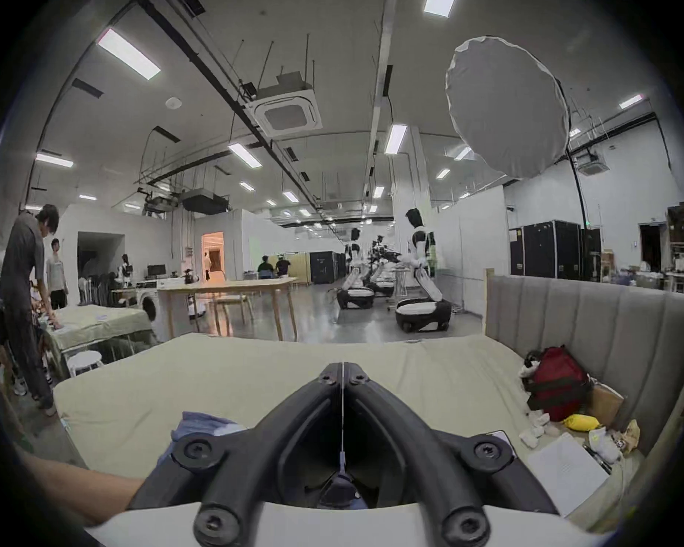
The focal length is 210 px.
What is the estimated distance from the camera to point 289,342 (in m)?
1.171

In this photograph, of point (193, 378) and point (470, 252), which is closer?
point (193, 378)

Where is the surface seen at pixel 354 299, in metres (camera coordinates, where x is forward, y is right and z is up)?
(3.855, 0.222, -0.489)

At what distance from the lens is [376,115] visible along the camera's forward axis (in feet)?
12.599

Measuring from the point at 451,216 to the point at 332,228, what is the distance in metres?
5.963

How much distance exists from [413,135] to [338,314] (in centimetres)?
594.4

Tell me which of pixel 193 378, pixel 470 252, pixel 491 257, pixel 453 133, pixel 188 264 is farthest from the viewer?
pixel 188 264

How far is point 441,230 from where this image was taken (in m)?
3.577

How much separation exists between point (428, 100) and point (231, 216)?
23.780 feet

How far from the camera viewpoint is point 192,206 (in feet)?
18.516

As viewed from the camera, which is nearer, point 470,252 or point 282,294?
point 470,252

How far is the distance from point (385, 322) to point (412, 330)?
63.1cm

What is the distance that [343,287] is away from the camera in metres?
4.096

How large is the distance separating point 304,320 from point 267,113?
3426mm

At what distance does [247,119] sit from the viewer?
2.907 metres

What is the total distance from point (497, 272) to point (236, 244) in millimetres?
7377

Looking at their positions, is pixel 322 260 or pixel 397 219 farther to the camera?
pixel 322 260

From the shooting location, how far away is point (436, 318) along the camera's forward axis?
7.558ft

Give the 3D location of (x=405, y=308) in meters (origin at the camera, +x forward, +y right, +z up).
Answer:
(2.496, 0.780, -0.436)

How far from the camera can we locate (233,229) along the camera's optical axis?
22.160ft

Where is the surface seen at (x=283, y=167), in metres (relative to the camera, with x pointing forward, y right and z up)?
(5.166, -1.613, 2.924)

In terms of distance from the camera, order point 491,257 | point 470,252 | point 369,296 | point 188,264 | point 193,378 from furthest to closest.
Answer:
1. point 188,264
2. point 369,296
3. point 470,252
4. point 491,257
5. point 193,378

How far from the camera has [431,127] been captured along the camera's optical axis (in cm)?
520.4
